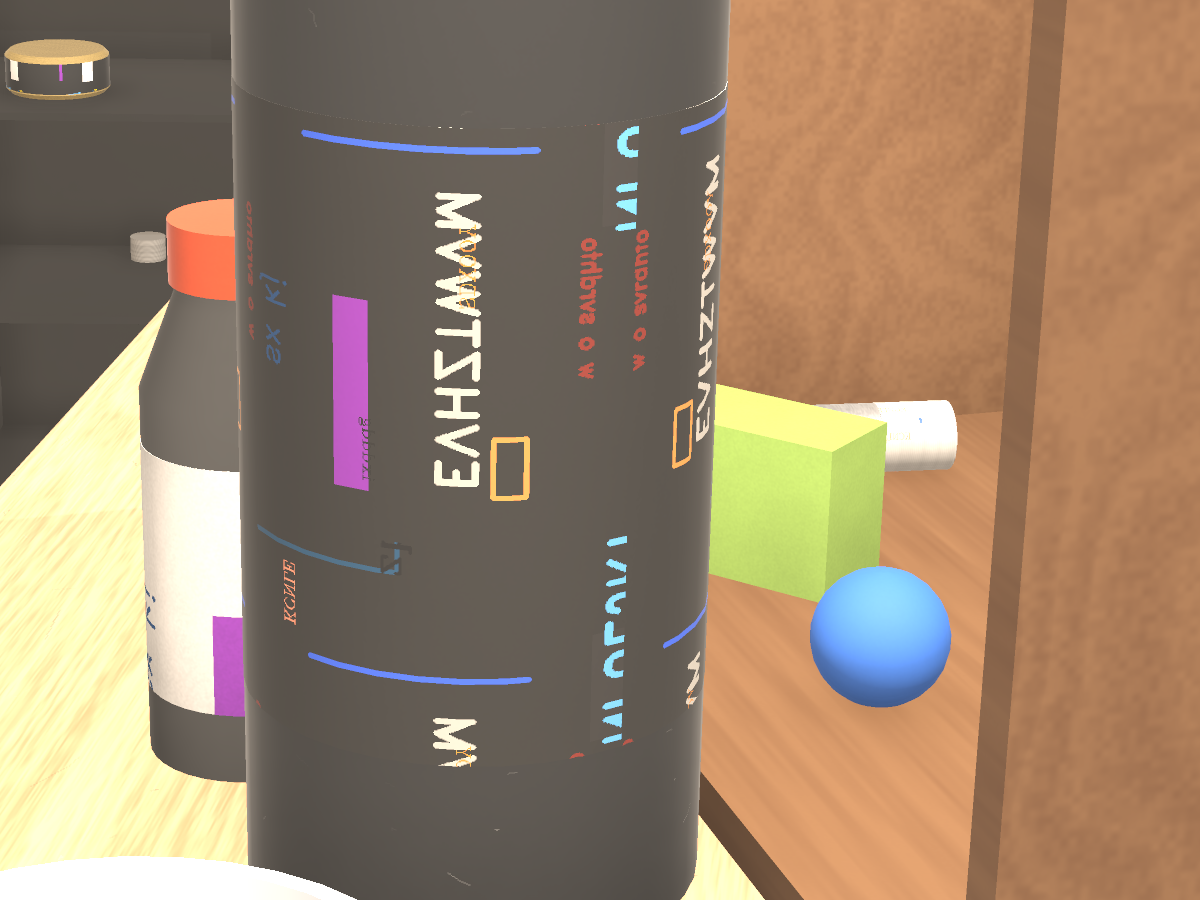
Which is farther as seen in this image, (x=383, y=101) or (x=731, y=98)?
(x=731, y=98)

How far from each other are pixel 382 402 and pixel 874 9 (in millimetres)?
301

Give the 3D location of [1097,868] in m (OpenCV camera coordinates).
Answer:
(0.078, 0.065, 0.434)

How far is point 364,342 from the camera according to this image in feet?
1.536

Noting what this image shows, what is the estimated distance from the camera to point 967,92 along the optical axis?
0.746m

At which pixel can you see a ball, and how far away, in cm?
(880,637), 57.4 cm

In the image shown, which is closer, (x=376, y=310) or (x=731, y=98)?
(x=376, y=310)

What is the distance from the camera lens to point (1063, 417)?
405 mm

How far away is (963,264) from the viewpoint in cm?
76.3

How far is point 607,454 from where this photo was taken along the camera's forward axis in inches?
18.83

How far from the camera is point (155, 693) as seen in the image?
0.577 metres

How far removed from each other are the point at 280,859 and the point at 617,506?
9.7 cm

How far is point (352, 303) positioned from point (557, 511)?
0.165 ft

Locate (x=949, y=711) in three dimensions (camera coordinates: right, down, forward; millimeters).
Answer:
(74, 56, 589)

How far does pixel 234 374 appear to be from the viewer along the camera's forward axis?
54.5cm

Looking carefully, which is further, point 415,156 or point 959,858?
point 959,858

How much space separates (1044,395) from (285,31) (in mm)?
144

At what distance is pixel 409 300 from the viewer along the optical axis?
1.519 ft
